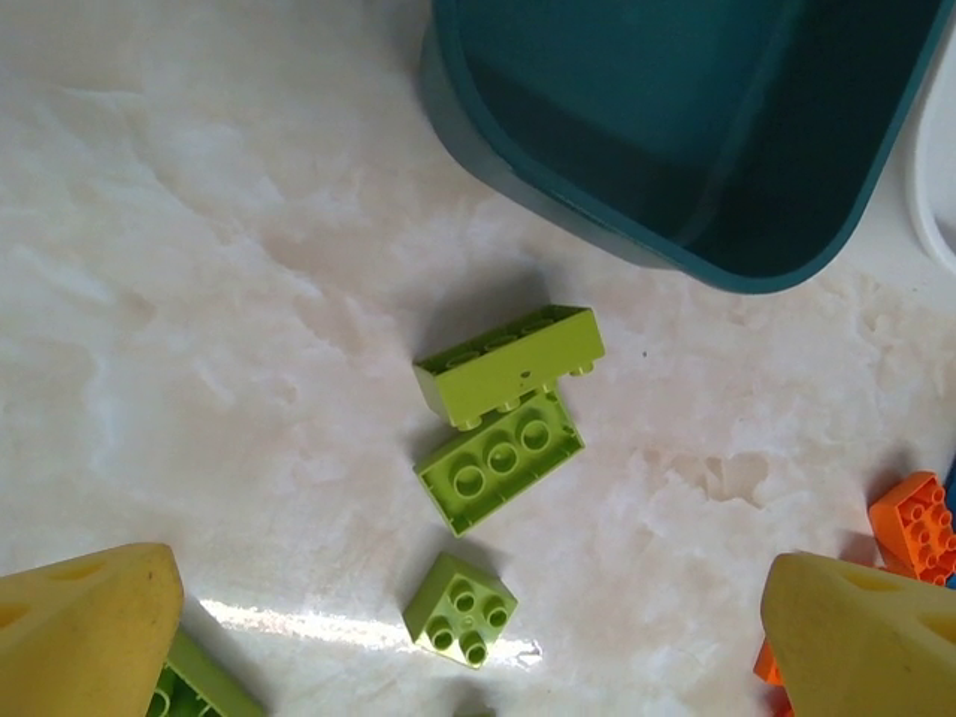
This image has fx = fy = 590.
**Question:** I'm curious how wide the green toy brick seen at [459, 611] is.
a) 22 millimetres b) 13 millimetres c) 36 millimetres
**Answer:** c

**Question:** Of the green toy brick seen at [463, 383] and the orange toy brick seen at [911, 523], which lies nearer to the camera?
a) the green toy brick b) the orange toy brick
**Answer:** a

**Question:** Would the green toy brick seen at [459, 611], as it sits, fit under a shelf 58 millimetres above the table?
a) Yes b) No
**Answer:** a

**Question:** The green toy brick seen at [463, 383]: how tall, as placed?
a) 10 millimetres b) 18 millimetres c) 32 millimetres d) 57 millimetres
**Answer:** c

